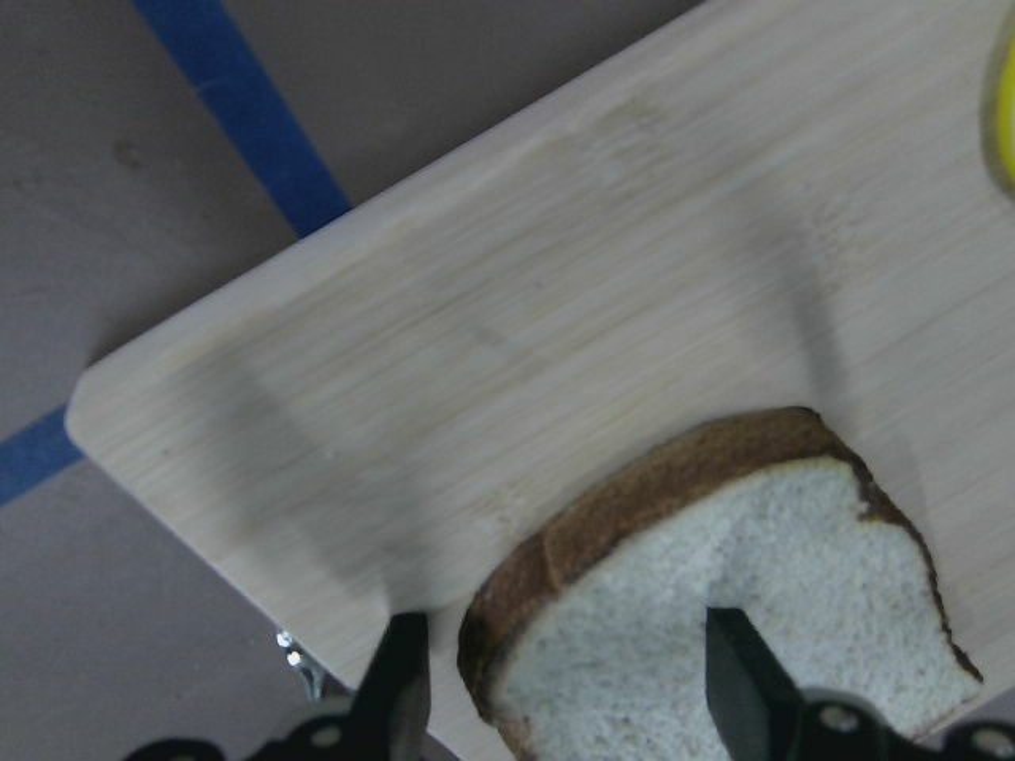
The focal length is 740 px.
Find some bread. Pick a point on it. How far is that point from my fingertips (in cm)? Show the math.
Where the fingertips would meet: pixel (565, 646), depth ≈ 16.0 cm
Bread: pixel (752, 514), depth ≈ 14.1 cm
Forward = object depth - fingertip depth = 14.1 - 16.0 = -1.9 cm
Right of the fingertips ≈ 3.4 cm
Down from the fingertips ≈ -3.2 cm
Total distance = √(forward² + right² + down²) = √((-1.9)² + 3.4² + (-3.2)²) = 5.0 cm
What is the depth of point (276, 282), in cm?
11.0
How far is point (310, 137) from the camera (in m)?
0.112
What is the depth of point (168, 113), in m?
0.106
